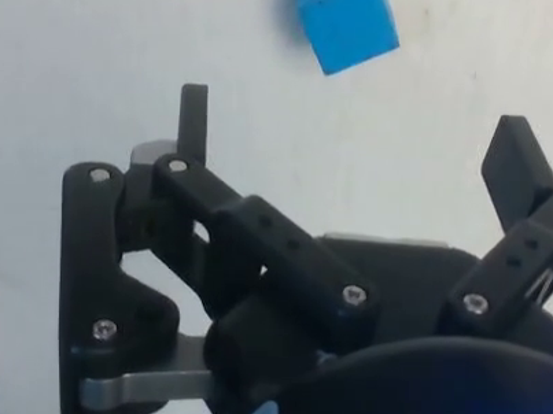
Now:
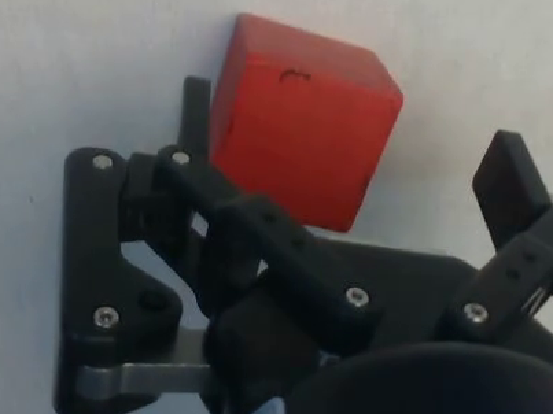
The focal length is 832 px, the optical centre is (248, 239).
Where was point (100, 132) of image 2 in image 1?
out of view
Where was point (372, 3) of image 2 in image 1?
out of view
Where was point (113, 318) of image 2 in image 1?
moved
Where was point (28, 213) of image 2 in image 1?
out of view
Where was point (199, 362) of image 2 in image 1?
moved
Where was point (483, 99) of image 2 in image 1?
out of view
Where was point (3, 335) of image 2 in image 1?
out of view
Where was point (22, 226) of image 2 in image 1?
out of view
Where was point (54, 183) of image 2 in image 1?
out of view
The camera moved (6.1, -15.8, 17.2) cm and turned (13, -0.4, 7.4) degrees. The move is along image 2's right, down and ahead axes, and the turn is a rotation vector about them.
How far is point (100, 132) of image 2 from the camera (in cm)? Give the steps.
Same point in image 1: out of view, so can't triangulate
Estimated depth ≈ 30.0 cm
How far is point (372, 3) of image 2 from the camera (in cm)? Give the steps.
Same point in image 1: out of view, so can't triangulate
Estimated depth ≈ 28.4 cm
